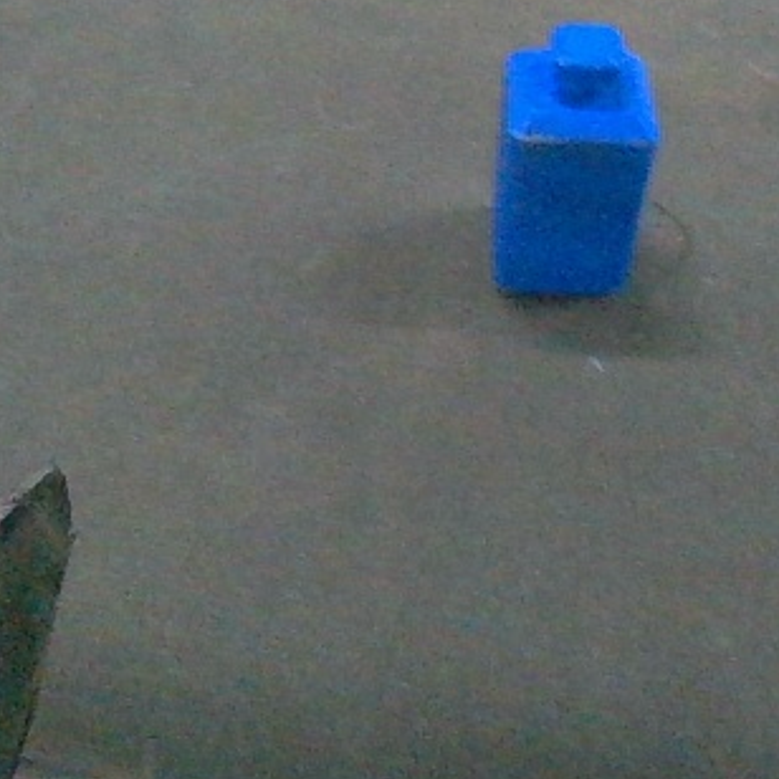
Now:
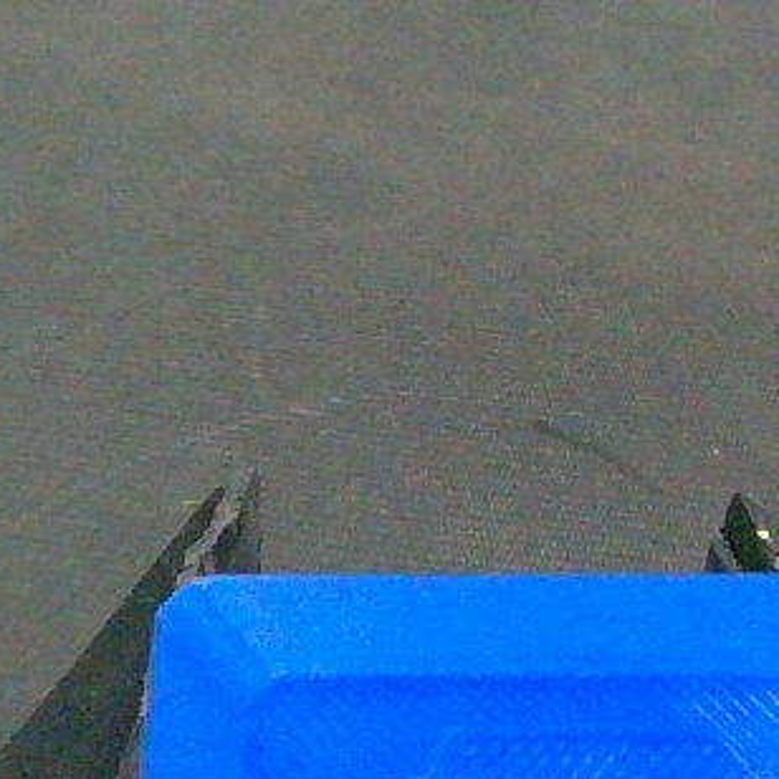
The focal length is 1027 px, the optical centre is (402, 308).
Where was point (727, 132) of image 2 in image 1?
[628, 0]
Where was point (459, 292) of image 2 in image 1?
[448, 73]
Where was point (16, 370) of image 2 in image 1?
[162, 104]
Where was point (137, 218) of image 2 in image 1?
[234, 32]
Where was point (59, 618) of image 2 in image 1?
[203, 215]
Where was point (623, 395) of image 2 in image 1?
hidden
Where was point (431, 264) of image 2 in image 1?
[430, 59]
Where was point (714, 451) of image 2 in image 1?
hidden
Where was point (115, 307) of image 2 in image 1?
[224, 75]
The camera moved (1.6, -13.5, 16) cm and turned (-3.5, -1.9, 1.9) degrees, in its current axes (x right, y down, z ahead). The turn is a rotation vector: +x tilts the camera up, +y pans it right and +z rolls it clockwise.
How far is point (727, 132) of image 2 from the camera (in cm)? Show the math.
Same point in image 1: (628, 0)
Lens distortion: small
With the camera's turn undone = (628, 0) rotated by (3.5, 1.9, -1.9) degrees = (657, -81)
Parallax in y = -81 - 132 = -213 px
Pixels from centre = -81 - 308 = -389 px
Depth = (focal length * move down - pixels from centre * move ahead) / parallax = (1027 * (-13.5) - (-389) * 16) / (-213) = (-13864.5 - (-6224)) / (-213) = -7640.5 / (-213) = 35.9 cm
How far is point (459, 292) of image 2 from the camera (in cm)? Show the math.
Same point in image 1: (448, 73)
Lens distortion: small
With the camera's turn undone = (448, 73) rotated by (3.5, 1.9, -1.9) degrees = (474, 3)
Parallax in y = 3 - 292 = -289 px
Pixels from centre = 3 - 308 = -305 px
Depth = (focal length * move down - pixels from centre * move ahead) / parallax = (1027 * (-13.5) - (-305) * 16) / (-289) = (-13864.5 - (-4880)) / (-289) = -8984.5 / (-289) = 31.1 cm
